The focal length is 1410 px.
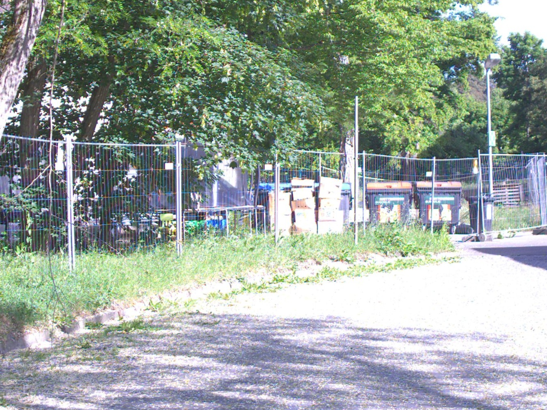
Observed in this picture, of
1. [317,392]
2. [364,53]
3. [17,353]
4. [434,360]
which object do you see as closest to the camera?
[317,392]

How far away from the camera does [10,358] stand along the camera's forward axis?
12185mm

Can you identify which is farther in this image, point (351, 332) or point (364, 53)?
point (364, 53)

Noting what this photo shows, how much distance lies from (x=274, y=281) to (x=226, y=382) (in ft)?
29.7

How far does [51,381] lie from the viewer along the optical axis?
10380 mm

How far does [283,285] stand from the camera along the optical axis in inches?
754

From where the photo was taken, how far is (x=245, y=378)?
1056 centimetres

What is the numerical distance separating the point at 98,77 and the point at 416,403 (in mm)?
13474

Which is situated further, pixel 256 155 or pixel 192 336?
pixel 256 155

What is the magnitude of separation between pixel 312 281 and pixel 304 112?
284 centimetres

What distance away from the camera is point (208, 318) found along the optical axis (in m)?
14.9

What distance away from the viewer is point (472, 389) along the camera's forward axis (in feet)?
33.0

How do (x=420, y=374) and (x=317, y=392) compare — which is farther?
(x=420, y=374)

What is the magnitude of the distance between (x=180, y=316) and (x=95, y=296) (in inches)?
37.8

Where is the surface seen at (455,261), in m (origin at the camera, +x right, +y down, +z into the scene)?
(3.14, 0.96, 24.33)

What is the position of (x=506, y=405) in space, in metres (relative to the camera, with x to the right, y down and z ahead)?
(1.55, 1.33, 9.45)

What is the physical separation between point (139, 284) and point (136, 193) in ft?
19.6

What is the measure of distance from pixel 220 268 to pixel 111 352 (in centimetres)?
723

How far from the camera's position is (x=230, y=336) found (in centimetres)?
1326

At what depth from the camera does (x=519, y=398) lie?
31.8 ft

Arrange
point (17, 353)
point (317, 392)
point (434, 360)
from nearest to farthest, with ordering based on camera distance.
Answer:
1. point (317, 392)
2. point (434, 360)
3. point (17, 353)

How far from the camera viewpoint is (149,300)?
16776mm

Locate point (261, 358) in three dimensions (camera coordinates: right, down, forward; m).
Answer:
(-0.10, 1.26, 11.68)
